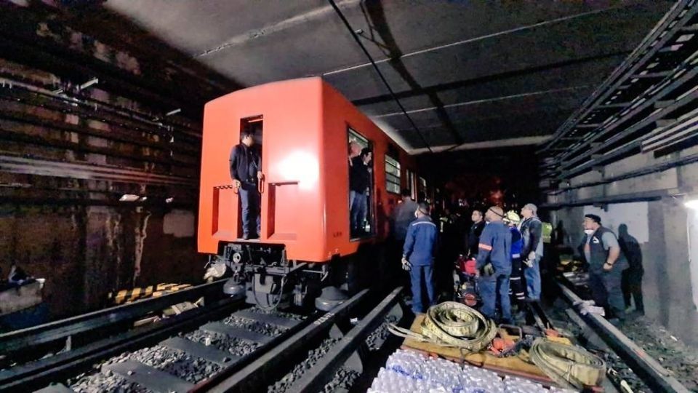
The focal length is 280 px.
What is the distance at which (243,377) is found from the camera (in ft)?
7.66

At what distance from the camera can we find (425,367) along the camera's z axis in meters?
2.64

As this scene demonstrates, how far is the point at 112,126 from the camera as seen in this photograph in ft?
17.0

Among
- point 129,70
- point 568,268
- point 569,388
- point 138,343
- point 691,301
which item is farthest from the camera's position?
point 568,268

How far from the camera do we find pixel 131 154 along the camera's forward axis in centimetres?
537

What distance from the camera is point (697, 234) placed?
12.4ft

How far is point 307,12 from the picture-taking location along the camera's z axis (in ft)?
12.4

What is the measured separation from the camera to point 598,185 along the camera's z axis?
264 inches

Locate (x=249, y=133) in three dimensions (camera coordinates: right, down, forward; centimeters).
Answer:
(-144, -91, 409)

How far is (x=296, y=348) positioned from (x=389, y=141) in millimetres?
4336

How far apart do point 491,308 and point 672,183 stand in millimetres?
3191

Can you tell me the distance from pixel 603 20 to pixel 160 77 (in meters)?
7.18

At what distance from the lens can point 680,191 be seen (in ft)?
12.5

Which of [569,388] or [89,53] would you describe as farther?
[89,53]

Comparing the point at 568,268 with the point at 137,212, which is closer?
the point at 137,212

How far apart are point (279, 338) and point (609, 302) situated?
5.79 m

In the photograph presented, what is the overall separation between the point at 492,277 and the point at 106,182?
6818mm

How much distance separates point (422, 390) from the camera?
7.58 feet

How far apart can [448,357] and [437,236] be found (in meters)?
2.30

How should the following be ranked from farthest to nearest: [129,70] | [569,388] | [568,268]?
[568,268], [129,70], [569,388]

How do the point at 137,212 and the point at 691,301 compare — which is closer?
the point at 691,301

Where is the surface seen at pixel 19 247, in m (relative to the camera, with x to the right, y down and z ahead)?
(-4.71, 0.72, 4.04)

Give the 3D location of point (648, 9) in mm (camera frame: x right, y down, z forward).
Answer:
(3905, -2443, 3678)
